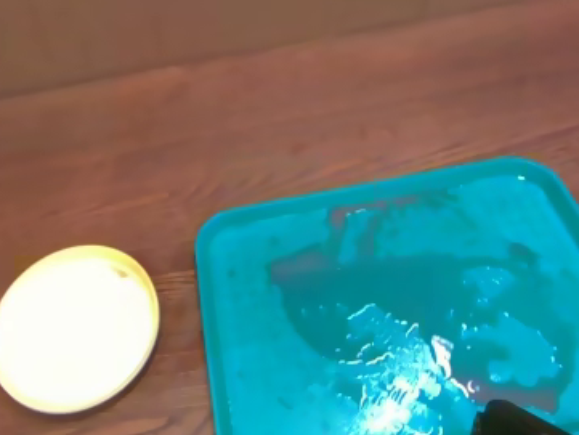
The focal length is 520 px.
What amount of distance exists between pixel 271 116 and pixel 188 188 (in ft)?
0.526

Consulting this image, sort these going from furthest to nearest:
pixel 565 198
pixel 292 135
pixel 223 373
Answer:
pixel 292 135 → pixel 565 198 → pixel 223 373

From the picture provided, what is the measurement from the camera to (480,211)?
2.012 ft

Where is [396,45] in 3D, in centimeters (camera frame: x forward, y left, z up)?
(79.5, -15.3, 25.0)

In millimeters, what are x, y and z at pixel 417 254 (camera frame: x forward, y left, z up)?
(584, -136, -40)

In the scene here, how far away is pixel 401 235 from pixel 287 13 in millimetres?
387

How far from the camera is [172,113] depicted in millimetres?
740

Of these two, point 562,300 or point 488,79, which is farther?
point 488,79

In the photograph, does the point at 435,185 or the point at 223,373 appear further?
the point at 435,185

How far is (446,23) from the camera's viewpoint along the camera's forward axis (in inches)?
32.23

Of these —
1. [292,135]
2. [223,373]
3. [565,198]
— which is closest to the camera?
[223,373]

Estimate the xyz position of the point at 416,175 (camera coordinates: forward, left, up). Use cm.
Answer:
(63.7, -14.6, 4.8)

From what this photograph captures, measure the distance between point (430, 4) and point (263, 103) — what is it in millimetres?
296

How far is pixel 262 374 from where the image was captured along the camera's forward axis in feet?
1.671

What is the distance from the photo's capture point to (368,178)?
25.68 inches

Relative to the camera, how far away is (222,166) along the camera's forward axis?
2.223 ft

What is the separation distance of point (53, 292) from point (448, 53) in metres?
0.621

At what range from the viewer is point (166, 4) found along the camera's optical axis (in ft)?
2.396

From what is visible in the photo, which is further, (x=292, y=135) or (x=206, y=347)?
(x=292, y=135)

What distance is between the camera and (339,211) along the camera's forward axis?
2.040 ft

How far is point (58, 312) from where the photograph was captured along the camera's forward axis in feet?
1.814

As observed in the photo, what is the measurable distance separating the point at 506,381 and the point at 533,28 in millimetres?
534

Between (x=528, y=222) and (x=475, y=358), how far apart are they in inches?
6.95
